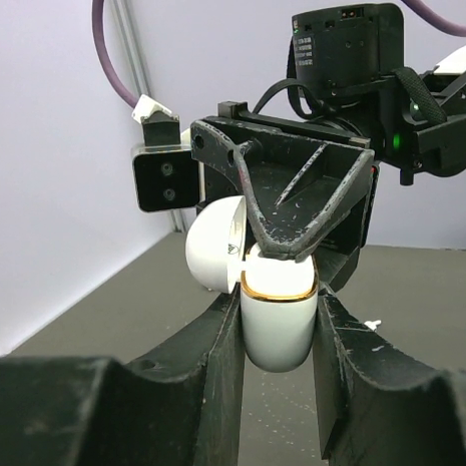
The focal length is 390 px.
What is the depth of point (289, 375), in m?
0.500
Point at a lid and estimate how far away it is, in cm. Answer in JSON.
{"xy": [214, 246], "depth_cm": 13.7}
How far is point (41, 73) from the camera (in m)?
0.671
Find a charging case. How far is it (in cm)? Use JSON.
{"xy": [279, 290], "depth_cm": 11.7}
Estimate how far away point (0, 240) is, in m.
0.628
